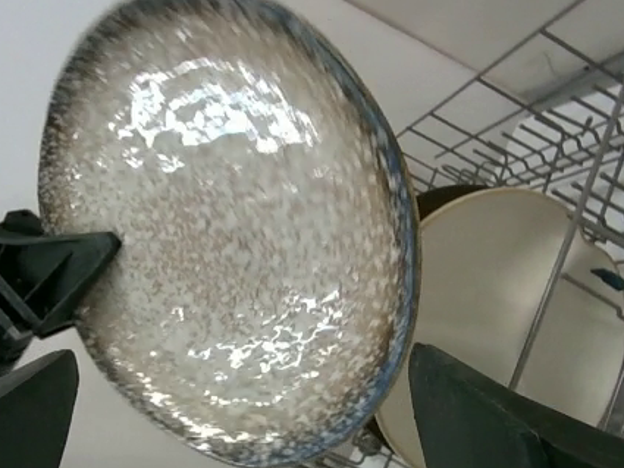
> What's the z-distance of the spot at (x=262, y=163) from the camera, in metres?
0.324 m
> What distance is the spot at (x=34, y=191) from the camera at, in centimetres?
81.5 cm
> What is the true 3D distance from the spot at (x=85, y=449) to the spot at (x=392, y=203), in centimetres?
75.0 cm
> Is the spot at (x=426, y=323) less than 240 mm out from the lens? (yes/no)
No
